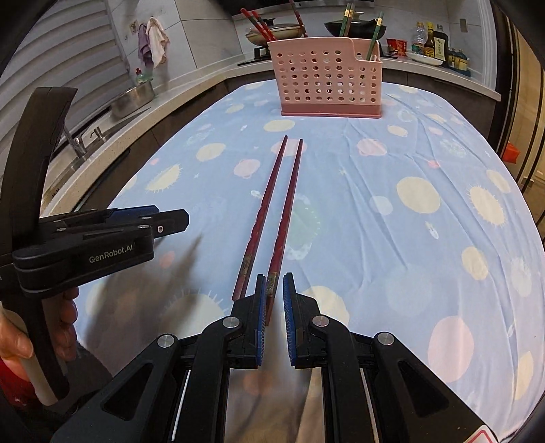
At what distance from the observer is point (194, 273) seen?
169 mm

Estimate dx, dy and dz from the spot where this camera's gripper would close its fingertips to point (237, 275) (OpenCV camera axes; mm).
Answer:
(-29, -1, 30)

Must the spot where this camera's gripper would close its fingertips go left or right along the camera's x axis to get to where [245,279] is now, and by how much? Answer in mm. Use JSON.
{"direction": "left", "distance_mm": 23}

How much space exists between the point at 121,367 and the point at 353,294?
0.666 feet

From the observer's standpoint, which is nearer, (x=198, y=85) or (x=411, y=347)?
(x=411, y=347)

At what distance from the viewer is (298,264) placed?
15.8cm

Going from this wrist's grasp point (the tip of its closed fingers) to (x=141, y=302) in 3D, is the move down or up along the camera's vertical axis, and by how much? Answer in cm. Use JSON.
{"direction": "down", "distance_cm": 3.2}

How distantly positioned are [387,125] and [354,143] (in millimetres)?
96

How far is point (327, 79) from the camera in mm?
269

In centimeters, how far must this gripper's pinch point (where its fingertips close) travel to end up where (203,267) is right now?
7.4

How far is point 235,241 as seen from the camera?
18.4 centimetres

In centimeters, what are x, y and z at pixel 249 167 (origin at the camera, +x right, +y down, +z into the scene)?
(-2.9, -7.5, 25.2)

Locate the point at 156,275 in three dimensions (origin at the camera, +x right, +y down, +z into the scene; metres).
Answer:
(-0.111, 0.044, 0.175)

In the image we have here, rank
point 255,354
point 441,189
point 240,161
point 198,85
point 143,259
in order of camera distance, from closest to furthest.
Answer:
point 255,354
point 143,259
point 441,189
point 240,161
point 198,85

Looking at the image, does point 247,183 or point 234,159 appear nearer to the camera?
point 247,183

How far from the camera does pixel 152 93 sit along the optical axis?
29.97 inches

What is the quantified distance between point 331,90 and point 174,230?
0.32 metres

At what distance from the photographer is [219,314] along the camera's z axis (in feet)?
0.47

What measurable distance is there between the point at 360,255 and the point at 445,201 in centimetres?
12.3

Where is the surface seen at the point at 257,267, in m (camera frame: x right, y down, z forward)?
(-0.013, 0.030, 0.162)

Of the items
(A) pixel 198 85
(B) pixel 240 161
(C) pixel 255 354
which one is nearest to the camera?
(C) pixel 255 354

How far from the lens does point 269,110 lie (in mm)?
374

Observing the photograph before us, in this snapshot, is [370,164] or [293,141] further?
[293,141]

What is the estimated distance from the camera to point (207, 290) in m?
0.16

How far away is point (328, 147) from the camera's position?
25.2 cm

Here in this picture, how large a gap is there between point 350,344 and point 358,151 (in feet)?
0.77

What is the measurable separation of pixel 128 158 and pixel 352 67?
55.2 cm
